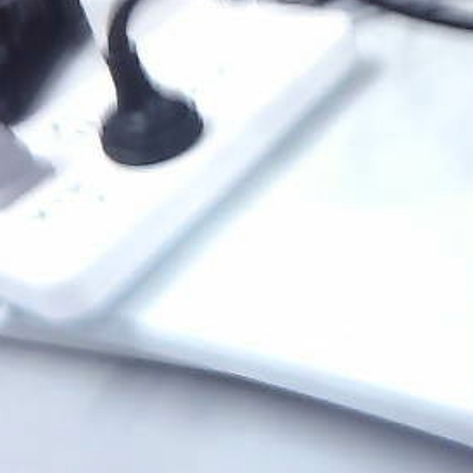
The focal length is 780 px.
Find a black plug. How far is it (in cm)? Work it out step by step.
Location: (152, 123)
Opposite edges: (106, 151), (162, 90)
Apparent span = √((162 − 106)² + (151 − 90)²) = 83 px
True span ≈ 3.0 cm
Depth = focal length × true span ÷ apparent span = 780 × 3.0 ÷ 83 = 28.2 cm
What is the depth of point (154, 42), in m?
0.36
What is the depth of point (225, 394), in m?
0.30
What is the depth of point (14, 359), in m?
0.34
